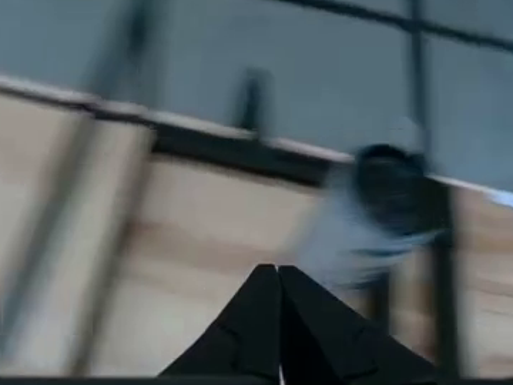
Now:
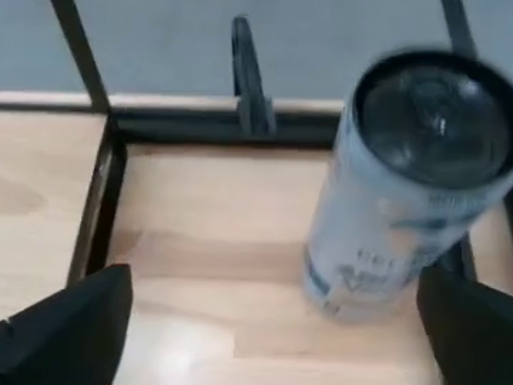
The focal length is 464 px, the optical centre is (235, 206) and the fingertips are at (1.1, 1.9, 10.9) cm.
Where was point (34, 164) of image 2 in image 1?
[87, 158]
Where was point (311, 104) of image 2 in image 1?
[307, 148]
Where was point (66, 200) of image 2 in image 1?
[110, 191]
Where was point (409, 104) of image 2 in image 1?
[386, 178]
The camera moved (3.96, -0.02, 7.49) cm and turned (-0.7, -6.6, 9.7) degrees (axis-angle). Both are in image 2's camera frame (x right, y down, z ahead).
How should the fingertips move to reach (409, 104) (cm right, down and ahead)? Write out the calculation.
Same point in image 1: (386, 178)
Lens distortion: small
Corrected for the turn = (386, 178) rotated by (0.7, 6.6, -9.7) degrees = (440, 140)
Shift in y = 140 − 104 = 36 px
Pixels from centre = 140 − 206 = -66 px
Depth = (focal length × move down − pixels from centre × move ahead) / shift = (464 × (-0.02) − (-66) × 7.49) / 36 = (-9.28 − (-494.34)) / 36 = 485.06 / 36 = 13.5 cm
Right of the camera = (x − centre x) × depth / focal length = (409 − 235) × 13.5 / 464 = 5.1 cm
Down from the camera = (y − centre y) × depth / focal length = (104 − 206) × 13.5 / 464 = -3.0 cm
From the fingertips = (right, down, depth) − fingertips = (5.1, -3.0, 13.5) − (1.1, 1.9, 10.9) = (4.0, -4.9, 2.6) cm
Would the fingertips close on that exact spot? no
